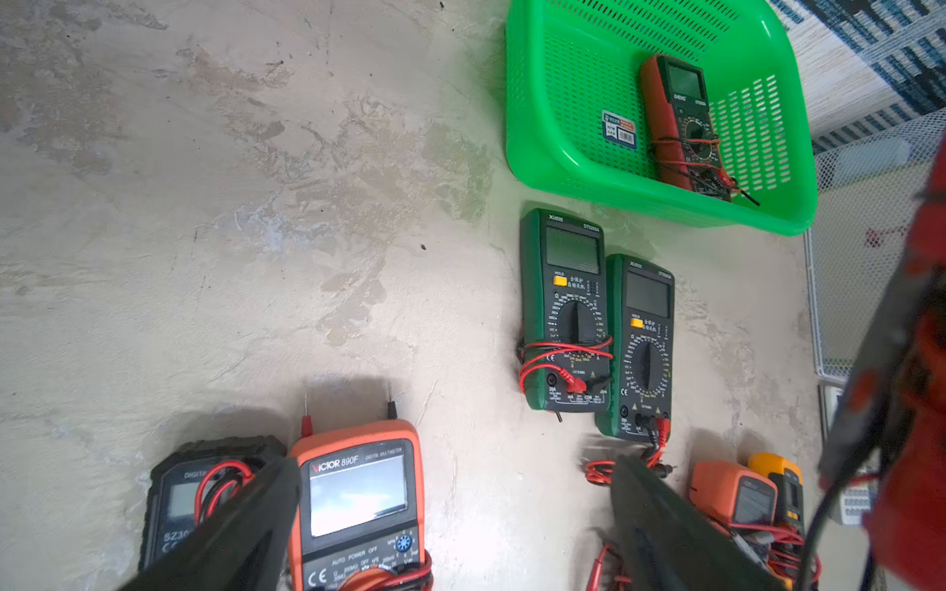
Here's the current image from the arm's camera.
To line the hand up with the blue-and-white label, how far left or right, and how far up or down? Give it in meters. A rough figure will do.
Right: 0.19 m, then up: 0.07 m
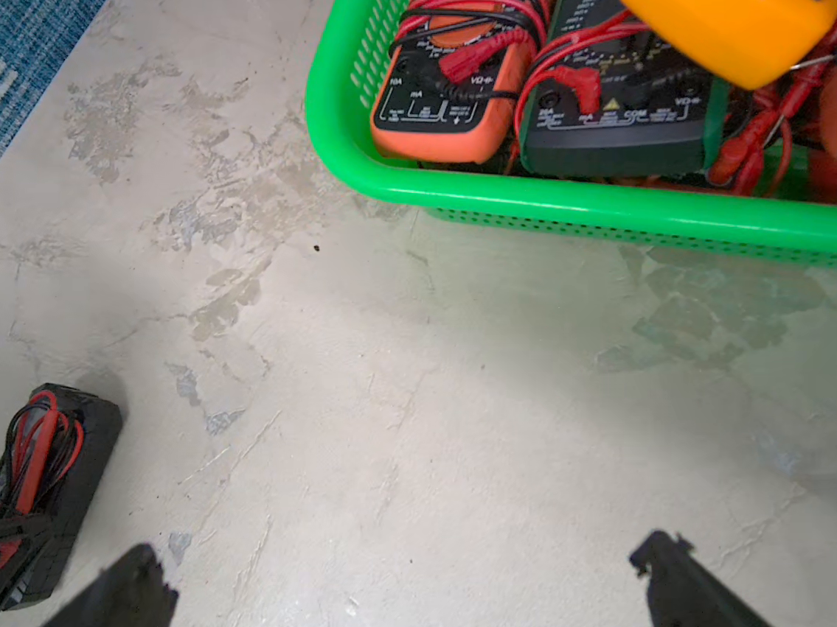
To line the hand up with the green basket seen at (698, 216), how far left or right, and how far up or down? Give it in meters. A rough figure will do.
Right: 0.11 m, then up: 0.03 m
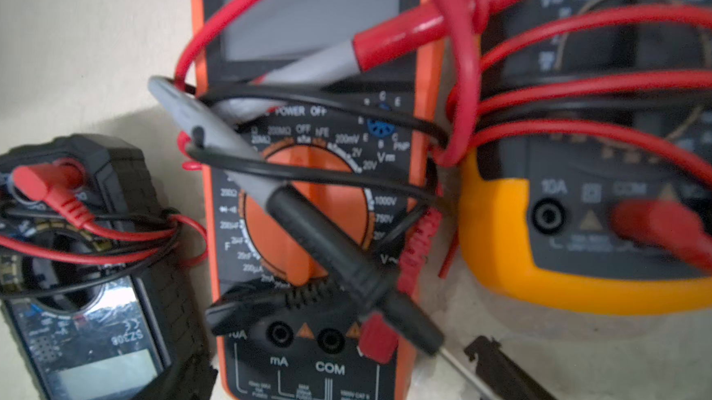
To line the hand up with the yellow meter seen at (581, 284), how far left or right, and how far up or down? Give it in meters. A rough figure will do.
Right: 0.07 m, then up: 0.04 m
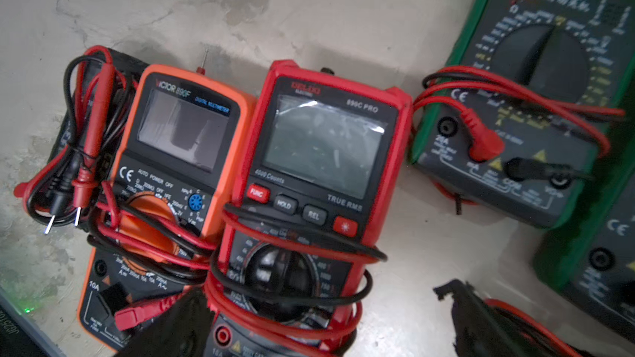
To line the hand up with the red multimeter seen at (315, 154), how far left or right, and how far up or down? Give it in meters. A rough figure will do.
Left: 0.01 m, then up: 0.03 m
